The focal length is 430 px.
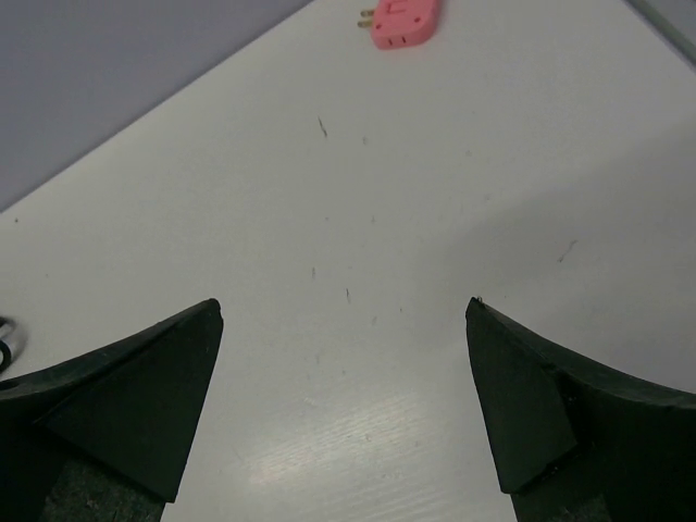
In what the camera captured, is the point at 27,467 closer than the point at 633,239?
Yes

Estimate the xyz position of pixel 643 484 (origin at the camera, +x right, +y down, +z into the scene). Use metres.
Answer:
(0.040, 0.032, 0.059)

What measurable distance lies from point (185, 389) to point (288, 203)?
26.2 centimetres

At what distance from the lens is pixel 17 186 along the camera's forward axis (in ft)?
1.79

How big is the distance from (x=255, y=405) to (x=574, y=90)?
323mm

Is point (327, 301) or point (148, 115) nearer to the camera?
point (327, 301)

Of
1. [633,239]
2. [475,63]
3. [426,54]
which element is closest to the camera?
[633,239]

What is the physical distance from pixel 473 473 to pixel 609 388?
20.0cm

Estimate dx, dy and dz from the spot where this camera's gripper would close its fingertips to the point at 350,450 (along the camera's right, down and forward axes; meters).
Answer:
(0.002, 0.106, 0.128)

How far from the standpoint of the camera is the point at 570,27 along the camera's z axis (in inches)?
12.47

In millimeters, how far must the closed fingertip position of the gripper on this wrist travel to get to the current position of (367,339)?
155

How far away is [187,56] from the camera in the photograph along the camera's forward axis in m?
0.47

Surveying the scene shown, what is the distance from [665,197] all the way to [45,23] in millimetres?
531

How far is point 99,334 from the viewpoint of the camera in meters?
0.41

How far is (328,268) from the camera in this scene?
1.084 ft

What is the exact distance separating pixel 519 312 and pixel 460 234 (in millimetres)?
66

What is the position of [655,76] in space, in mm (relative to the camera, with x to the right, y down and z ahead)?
(197, -120, 279)

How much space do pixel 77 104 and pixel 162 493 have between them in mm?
510

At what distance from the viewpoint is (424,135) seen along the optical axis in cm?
33.6

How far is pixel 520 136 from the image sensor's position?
0.996 ft

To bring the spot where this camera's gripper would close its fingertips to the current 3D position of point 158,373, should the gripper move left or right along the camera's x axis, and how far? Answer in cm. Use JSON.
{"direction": "left", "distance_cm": 4.4}

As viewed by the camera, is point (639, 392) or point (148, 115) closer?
point (639, 392)

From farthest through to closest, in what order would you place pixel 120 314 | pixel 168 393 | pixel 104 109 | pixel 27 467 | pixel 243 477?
1. pixel 104 109
2. pixel 120 314
3. pixel 243 477
4. pixel 168 393
5. pixel 27 467

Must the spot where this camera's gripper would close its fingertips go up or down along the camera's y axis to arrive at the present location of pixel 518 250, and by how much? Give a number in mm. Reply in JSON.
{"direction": "up", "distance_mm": 24}

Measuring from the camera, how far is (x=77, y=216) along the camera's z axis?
48.9 centimetres

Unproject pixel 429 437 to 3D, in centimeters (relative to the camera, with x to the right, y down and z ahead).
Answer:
(4.4, 11.0, 26.1)

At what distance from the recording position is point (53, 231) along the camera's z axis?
49.9cm
